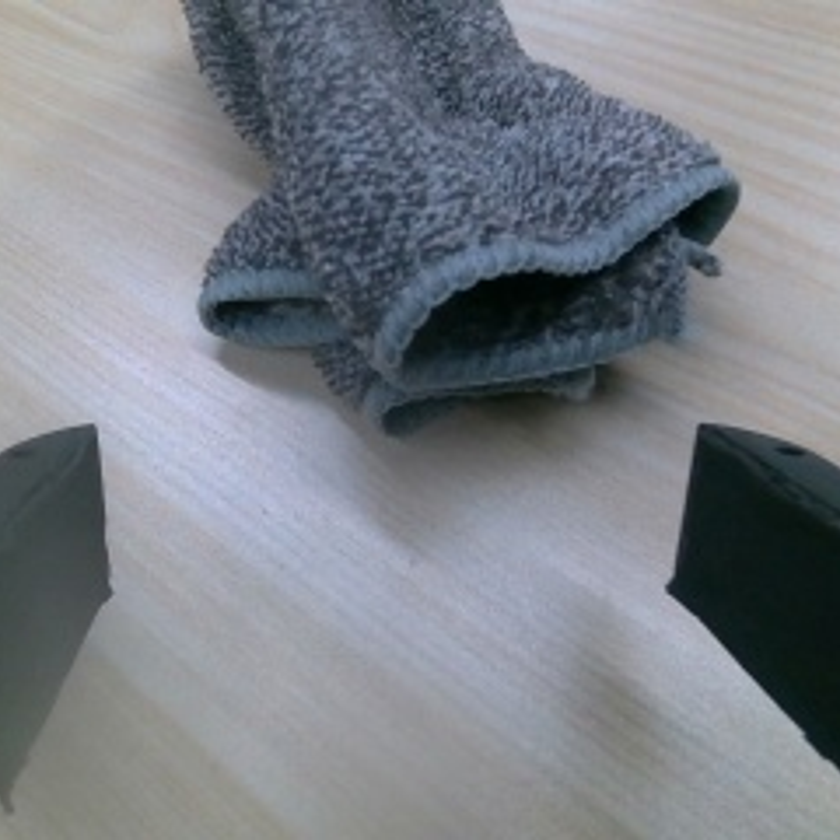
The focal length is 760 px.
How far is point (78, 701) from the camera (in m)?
0.129
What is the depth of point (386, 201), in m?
0.107
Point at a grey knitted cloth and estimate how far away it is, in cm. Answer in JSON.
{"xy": [477, 229], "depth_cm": 10.6}
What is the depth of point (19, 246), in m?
0.182
